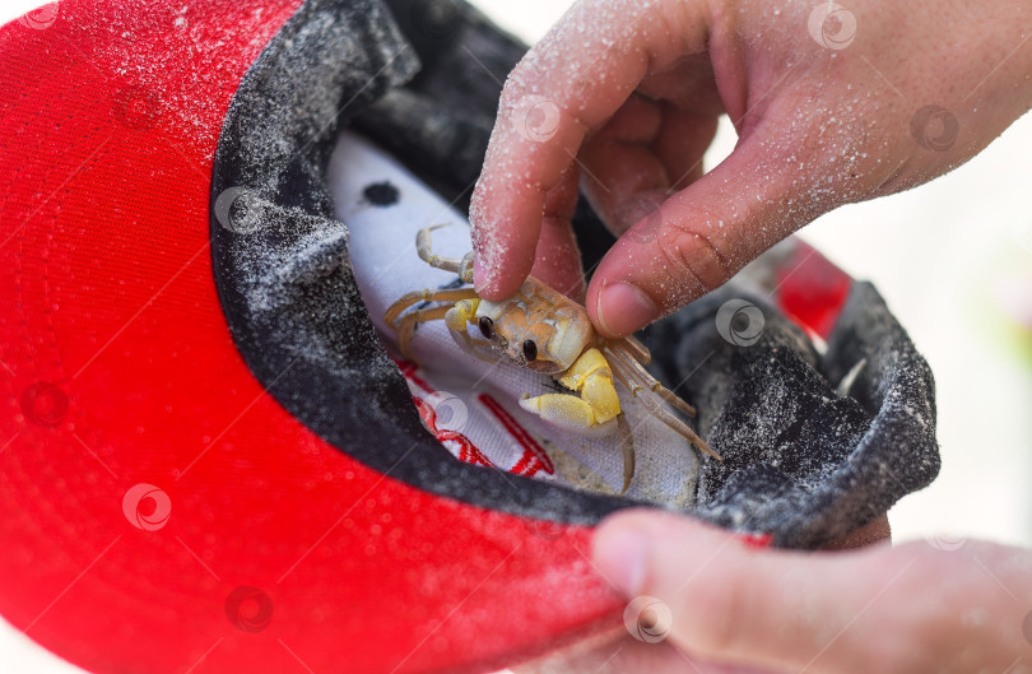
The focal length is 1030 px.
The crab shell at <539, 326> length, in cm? 2.8
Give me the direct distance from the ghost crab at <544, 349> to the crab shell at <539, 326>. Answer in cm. 0.5
